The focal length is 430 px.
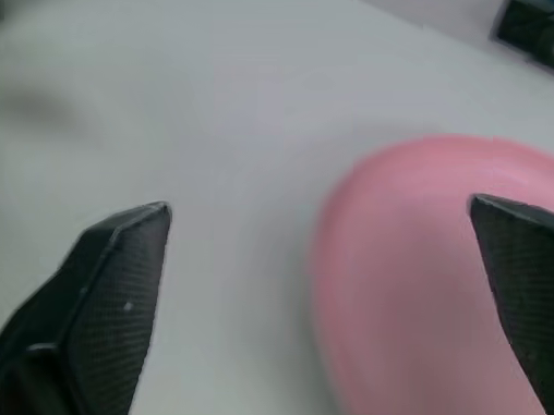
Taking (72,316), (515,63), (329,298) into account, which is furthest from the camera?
(515,63)

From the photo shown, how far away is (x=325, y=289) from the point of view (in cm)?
18.9

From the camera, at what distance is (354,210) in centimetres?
21.7

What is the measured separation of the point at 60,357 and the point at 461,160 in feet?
0.787

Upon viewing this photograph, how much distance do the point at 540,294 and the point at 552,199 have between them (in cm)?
21.0

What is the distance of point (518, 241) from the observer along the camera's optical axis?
3.20 inches

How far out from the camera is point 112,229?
0.243 feet

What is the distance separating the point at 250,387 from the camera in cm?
18.2

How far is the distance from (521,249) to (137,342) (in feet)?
0.238

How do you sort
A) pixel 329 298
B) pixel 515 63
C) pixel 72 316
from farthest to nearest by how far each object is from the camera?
pixel 515 63, pixel 329 298, pixel 72 316

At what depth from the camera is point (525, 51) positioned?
1.219 feet

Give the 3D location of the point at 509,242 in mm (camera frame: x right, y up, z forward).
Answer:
(46, -7, 85)

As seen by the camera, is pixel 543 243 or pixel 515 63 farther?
pixel 515 63

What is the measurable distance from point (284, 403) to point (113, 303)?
0.432 ft

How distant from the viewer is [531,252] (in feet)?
0.254

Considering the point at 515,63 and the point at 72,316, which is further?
the point at 515,63

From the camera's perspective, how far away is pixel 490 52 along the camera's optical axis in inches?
14.90

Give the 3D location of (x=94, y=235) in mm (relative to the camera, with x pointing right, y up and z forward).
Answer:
(-31, -5, 73)

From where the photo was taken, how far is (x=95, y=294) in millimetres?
63

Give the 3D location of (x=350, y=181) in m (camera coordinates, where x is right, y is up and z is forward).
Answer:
(0.039, 0.014, 0.225)

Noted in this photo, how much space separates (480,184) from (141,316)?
0.226 metres

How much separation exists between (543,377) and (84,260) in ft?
0.261
